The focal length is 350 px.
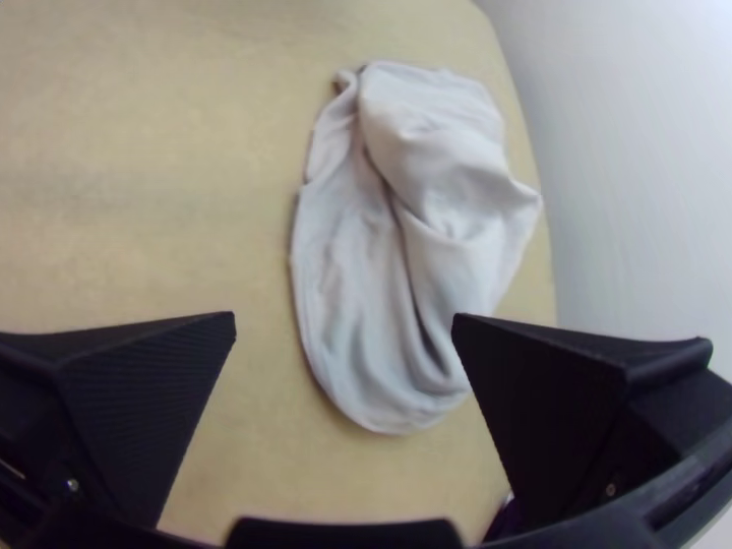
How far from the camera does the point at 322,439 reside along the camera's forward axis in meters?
0.229

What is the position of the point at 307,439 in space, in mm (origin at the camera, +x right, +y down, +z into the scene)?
(-39, 116, 222)

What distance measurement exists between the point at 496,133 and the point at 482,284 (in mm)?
184

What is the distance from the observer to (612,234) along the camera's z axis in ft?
1.767

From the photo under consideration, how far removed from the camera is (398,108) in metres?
0.238

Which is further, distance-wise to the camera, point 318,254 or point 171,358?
point 318,254

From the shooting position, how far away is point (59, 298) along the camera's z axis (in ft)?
0.447

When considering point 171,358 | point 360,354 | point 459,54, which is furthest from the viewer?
point 459,54

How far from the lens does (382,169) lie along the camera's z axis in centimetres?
24.7

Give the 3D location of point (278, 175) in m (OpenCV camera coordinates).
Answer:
(-0.062, -0.070, 0.235)

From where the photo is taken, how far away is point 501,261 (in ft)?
0.867

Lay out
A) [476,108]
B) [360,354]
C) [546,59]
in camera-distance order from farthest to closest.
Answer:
[546,59] → [476,108] → [360,354]

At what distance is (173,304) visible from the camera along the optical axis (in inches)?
7.12

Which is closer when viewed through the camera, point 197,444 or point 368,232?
point 197,444

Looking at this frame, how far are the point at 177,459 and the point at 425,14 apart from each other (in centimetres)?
57.8

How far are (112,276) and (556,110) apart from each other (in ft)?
2.672

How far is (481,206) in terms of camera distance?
9.78 inches

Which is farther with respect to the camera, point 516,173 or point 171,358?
point 516,173

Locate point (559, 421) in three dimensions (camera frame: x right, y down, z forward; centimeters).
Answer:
(3.9, 3.1, 5.9)

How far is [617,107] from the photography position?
511 mm

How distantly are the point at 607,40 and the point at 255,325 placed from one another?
0.863 m

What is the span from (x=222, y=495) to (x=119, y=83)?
0.913 feet

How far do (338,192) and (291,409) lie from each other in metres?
0.163
